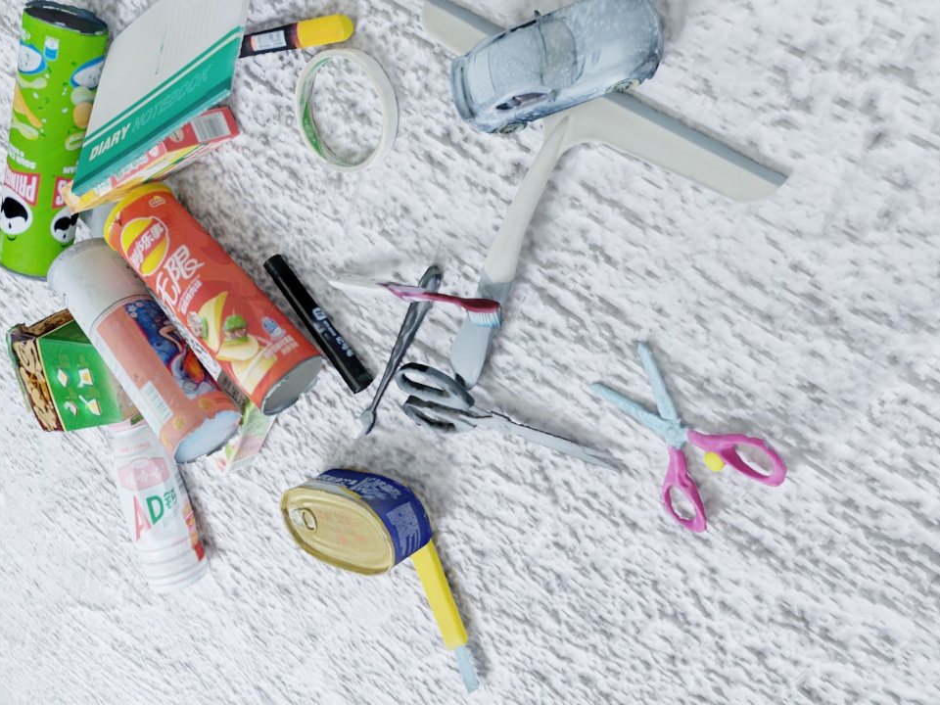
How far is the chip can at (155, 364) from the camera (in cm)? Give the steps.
Edges: (69, 248), (217, 450)
Physical span parallel to the image plane ≈ 21.9 cm
Span in the image = √((217 − 69)² + (450 − 248)²) = 250 px
Focal length ≈ 900 px
Depth = focal length × physical span / span in the image = 900 × 21.9 / 250 = 78.8 cm
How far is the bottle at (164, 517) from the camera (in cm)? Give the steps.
Edges: (128, 422), (179, 589)
Physical span parallel to the image plane ≈ 18.4 cm
Span in the image = √((179 − 128)² + (589 − 422)²) = 175 px
Depth = focal length × physical span / span in the image = 900 × 18.4 / 175 = 94.6 cm
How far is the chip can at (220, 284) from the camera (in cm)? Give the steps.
Edges: (121, 200), (301, 395)
Physical span parallel to the image plane ≈ 22.2 cm
Span in the image = √((301 − 121)² + (395 − 200)²) = 265 px
Depth = focal length × physical span / span in the image = 900 × 22.2 / 265 = 75.4 cm
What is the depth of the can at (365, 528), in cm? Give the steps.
Edges: (284, 522), (430, 522)
Physical span parallel to the image plane ≈ 12.2 cm
Span in the image = 430 − 284 = 146 px
Depth = focal length × physical span / span in the image = 900 × 12.2 / 146 = 75.2 cm
